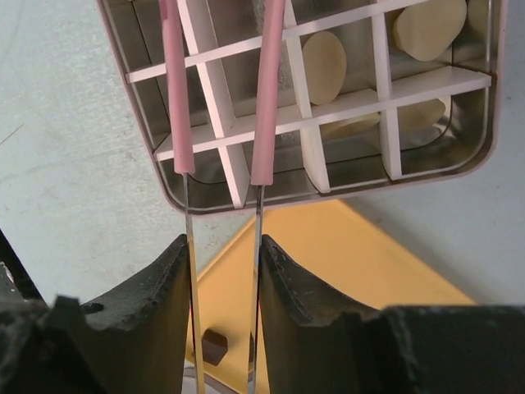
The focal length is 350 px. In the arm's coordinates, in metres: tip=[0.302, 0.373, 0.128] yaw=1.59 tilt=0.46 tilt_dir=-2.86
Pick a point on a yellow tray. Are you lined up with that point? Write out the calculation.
Yellow tray: pixel (331, 241)
Spot straight below the gripper: (239, 178)
Offset right in the picture: about 0.069 m
Offset up in the picture: about -0.070 m
Picture right, in the arm's axes = (cos(yaw), sin(yaw)) = (cos(1.59), sin(1.59)) = (-0.019, 1.000)
Picture up, in the arm's axes = (-sin(yaw), cos(yaw)) = (-1.000, -0.019)
Move = offset right * picture right + offset up * picture up = 0.069 * (-0.019, 1.000) + (-0.070) * (-1.000, -0.019) = (0.069, 0.070) m
New position = tip + move = (0.302, 0.373) + (0.069, 0.070) = (0.371, 0.443) m
Length of the move = sqrt(0.069^2 + 0.070^2) = 0.098 m
Lined up (within 0.02 m)? 0.098 >= 0.02, so no
